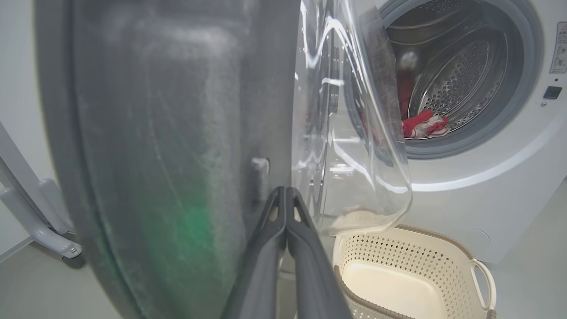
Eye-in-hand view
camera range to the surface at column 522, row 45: 31.5 cm
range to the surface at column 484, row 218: 46.3 cm
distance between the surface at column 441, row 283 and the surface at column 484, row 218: 17.3 cm
